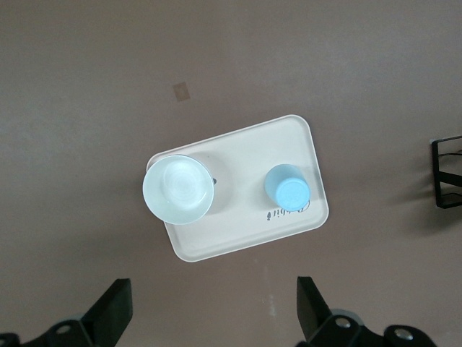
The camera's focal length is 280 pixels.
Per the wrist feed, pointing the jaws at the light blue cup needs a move up.
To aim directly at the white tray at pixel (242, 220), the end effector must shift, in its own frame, down.
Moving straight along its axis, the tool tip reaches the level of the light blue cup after 10.8 inches.
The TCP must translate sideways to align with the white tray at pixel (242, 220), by 1.1 inches to the right.
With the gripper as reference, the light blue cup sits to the right.
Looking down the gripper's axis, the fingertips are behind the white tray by 14.6 inches.
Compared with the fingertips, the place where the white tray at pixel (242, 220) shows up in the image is higher.
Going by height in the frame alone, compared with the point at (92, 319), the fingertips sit higher.
